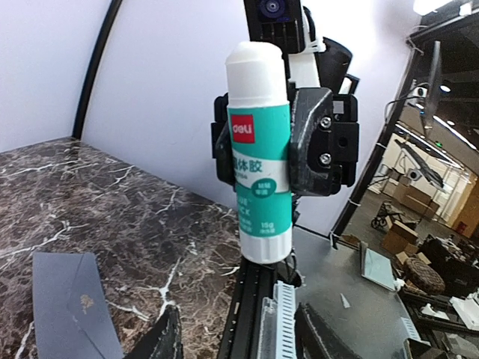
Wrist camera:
Lining up with the envelope located at x=73, y=324 — what's the left/right and up/down move for the gripper? (Unit: inches) Digits only. Use signs: + is left and down. -> (8.2, 7.3)
How far should I advance the hand so its fingertips are level with the envelope located at x=73, y=324? (Unit: inches) Digits only. -> 3.5
